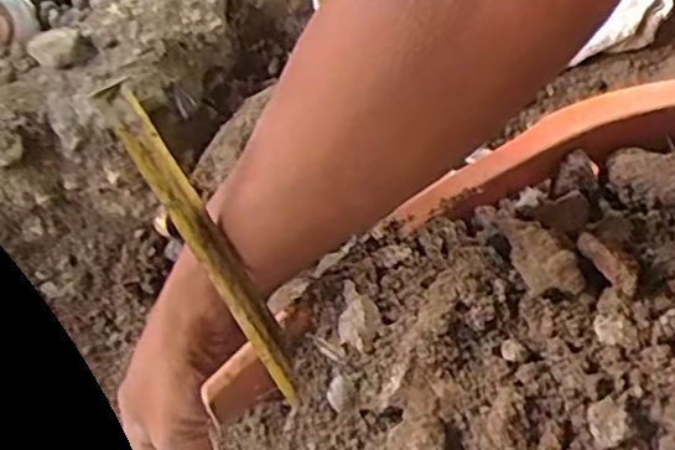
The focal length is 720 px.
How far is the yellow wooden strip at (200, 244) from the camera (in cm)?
33.7
